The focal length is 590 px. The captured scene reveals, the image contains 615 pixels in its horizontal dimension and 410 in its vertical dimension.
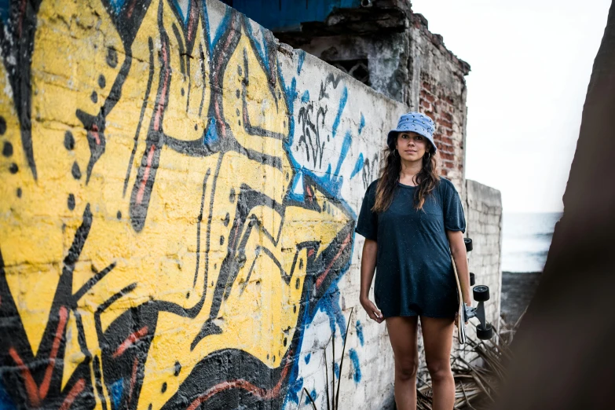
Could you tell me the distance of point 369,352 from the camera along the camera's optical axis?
14.3 ft

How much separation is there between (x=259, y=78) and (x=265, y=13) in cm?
332

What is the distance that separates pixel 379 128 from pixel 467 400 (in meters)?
2.28

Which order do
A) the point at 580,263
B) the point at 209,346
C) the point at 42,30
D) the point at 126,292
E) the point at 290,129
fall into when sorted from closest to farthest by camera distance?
the point at 580,263 < the point at 42,30 < the point at 126,292 < the point at 209,346 < the point at 290,129

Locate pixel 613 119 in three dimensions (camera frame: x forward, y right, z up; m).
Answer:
(0.65, 0.34, 0.09)

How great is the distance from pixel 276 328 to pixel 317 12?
3.42 m

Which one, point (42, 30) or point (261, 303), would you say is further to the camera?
point (261, 303)

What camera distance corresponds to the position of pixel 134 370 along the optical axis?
219cm

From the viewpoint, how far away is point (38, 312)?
1784 mm

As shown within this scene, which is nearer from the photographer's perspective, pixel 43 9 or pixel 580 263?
pixel 580 263

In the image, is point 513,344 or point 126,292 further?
point 126,292

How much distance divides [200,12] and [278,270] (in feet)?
4.49

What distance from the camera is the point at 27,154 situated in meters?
1.76

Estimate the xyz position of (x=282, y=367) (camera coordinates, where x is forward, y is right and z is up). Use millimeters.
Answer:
(3197, -137, -887)

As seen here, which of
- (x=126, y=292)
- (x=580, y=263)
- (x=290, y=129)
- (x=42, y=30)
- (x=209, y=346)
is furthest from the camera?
(x=290, y=129)

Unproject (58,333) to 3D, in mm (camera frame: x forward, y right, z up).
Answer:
(1854, -786, -405)

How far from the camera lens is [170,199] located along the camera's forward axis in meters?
2.36

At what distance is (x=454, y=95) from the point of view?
6227 millimetres

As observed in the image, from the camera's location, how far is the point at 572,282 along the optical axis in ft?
2.14

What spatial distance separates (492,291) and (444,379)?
4.73 meters

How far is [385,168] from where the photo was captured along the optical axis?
3.50 m

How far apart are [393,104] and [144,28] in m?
2.89

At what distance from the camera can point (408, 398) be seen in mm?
3434
